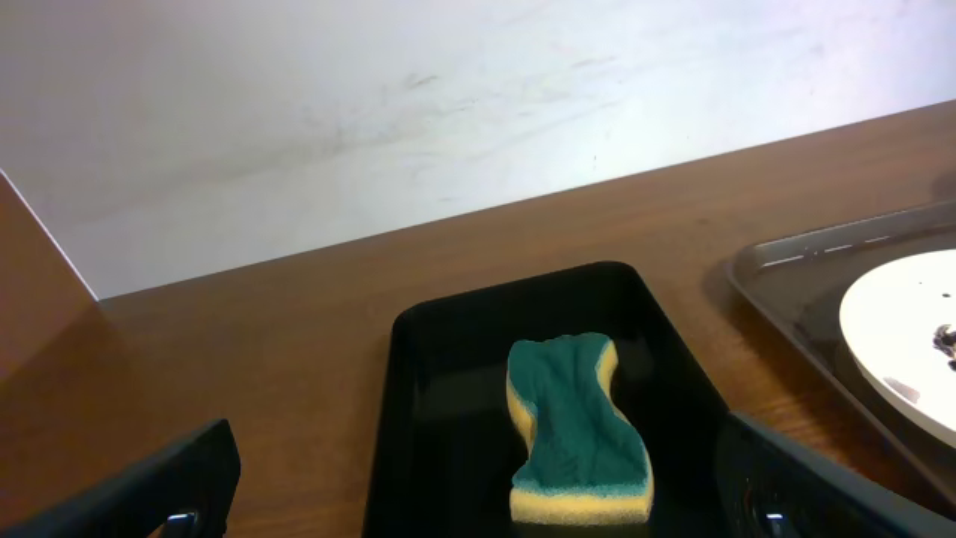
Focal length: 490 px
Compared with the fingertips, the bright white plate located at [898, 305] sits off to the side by 27.5cm to the right.
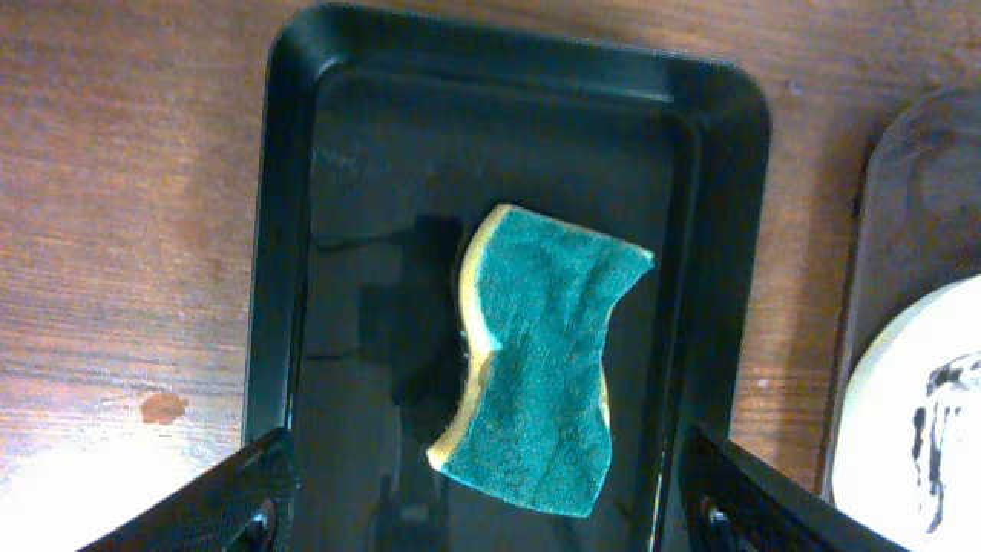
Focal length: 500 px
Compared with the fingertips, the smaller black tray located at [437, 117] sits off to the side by 2.3cm to the left.
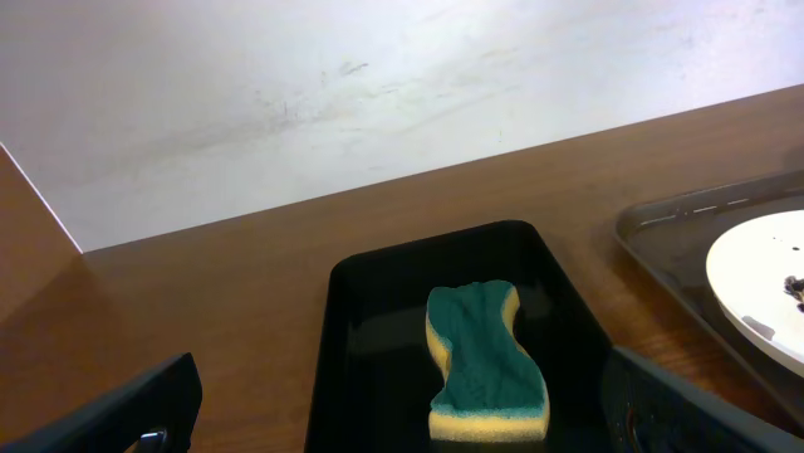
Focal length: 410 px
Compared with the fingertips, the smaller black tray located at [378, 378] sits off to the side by 1.8cm to the left.
